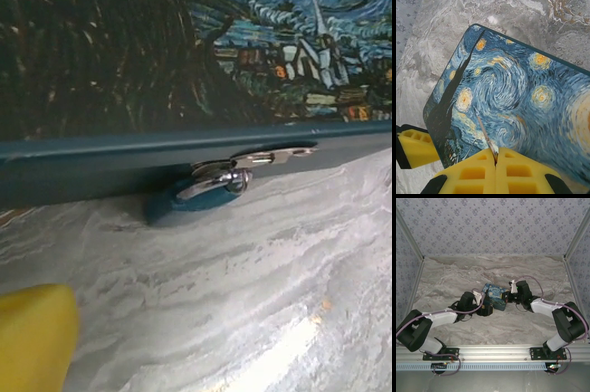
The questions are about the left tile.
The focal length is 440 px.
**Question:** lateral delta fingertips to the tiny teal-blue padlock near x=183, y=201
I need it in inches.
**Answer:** 1.0 inches to the left

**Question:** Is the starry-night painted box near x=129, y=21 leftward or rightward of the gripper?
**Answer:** Left

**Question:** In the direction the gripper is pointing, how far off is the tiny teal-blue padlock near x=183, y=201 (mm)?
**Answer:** 35 millimeters

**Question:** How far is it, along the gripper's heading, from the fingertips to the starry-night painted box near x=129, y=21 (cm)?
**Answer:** 1.2 centimeters

